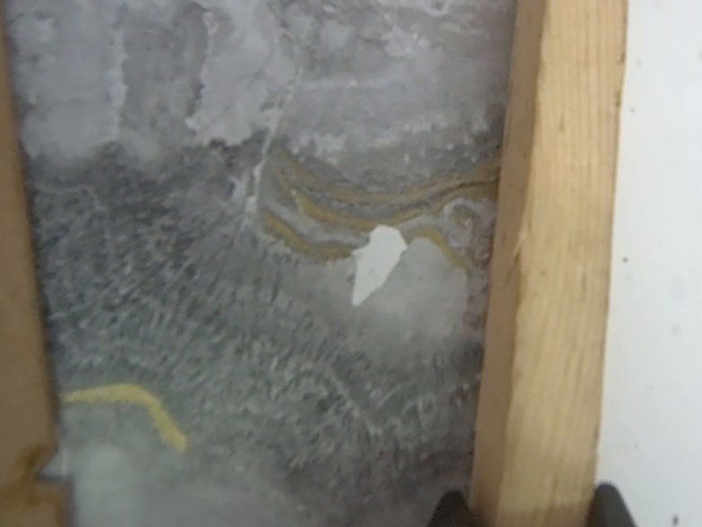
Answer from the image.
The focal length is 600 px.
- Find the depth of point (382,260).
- 10.5 centimetres
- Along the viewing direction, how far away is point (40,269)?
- 10.6 centimetres
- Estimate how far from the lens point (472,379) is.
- 10.5 centimetres
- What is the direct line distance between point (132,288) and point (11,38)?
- 3.9 centimetres
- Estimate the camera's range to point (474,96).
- 10.4 centimetres
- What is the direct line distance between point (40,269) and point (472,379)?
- 6.7 centimetres
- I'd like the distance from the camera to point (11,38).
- 10.5 centimetres
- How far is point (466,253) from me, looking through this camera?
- 10.4 centimetres
